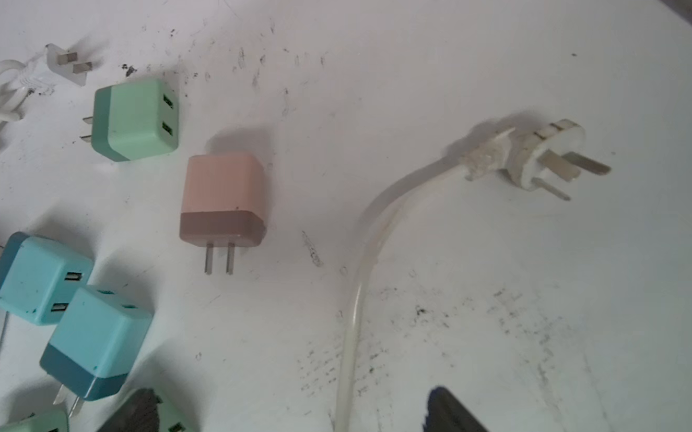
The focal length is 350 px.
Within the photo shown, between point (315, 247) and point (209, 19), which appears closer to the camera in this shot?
point (315, 247)

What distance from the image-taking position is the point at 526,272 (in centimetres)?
18.5

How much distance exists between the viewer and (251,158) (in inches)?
7.32

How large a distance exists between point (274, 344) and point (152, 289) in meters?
0.08

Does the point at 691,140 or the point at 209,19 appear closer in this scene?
the point at 691,140

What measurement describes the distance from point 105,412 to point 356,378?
0.475ft

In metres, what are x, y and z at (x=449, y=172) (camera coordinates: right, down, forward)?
(0.050, -0.021, 0.188)

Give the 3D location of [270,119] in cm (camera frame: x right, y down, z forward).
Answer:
(-4.8, -5.7, 21.4)

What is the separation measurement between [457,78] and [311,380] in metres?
0.17

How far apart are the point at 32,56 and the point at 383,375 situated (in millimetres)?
340

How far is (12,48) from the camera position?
9.81 inches

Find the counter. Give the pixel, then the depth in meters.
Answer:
(497, 33), 0.211 meters

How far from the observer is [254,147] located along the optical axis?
211 millimetres

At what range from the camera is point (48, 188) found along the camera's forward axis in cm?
21.8

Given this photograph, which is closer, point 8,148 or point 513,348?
point 513,348

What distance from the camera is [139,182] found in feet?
0.70

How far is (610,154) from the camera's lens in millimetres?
193

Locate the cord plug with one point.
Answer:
(551, 162)

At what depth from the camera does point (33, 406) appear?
0.620ft
